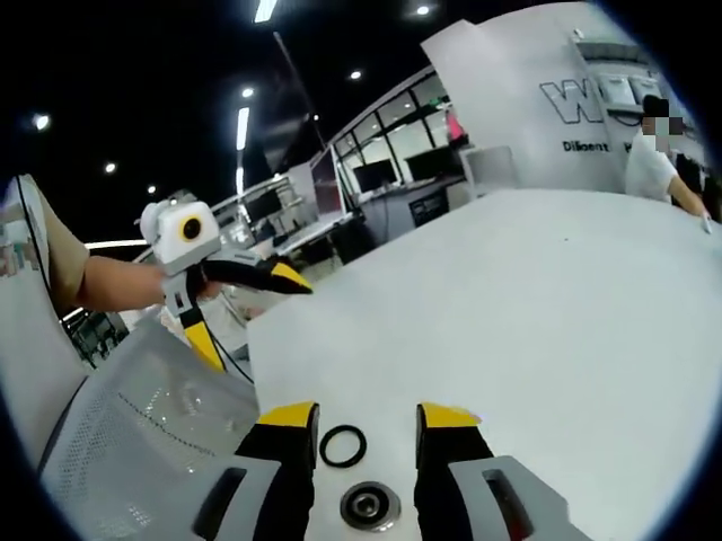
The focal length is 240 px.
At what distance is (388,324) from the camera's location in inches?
13.34

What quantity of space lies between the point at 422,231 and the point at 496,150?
1.257 meters

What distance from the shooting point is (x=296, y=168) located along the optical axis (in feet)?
14.384

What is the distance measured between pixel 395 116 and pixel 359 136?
0.952 m

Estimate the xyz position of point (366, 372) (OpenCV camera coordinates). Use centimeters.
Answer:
(0.2, 10.1, 26.6)

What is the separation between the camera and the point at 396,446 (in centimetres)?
16.8

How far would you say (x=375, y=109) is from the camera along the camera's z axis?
3.135m

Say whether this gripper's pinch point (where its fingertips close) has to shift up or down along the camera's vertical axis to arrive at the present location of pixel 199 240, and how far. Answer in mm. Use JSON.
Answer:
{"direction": "up", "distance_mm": 110}

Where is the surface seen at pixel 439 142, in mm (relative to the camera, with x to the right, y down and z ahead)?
(1084, -2068, 2875)

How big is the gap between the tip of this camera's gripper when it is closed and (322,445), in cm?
11.7

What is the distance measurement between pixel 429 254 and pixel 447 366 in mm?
340

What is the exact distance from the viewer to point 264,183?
439.7cm

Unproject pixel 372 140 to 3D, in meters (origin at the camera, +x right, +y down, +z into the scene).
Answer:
(0.156, -2.602, 3.700)

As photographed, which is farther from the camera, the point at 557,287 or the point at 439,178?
the point at 439,178

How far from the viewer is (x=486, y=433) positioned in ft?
0.483

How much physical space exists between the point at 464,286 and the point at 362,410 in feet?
0.797

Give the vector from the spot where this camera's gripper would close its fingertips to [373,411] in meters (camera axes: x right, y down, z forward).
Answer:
(0.006, 0.062, 0.086)

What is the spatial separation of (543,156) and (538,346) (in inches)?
96.12

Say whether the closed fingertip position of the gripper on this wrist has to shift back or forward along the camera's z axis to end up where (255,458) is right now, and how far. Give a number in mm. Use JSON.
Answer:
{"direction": "back", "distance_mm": 68}

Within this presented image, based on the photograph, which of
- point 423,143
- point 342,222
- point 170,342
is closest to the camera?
point 170,342

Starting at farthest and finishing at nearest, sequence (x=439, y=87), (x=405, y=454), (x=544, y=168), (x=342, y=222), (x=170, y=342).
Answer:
(x=439, y=87), (x=544, y=168), (x=342, y=222), (x=170, y=342), (x=405, y=454)

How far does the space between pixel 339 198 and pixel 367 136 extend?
389.4 cm

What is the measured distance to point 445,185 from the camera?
197.5 cm

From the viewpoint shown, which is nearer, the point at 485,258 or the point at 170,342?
the point at 170,342

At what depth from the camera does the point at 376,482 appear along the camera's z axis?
0.127m

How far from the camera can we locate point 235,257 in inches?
9.39
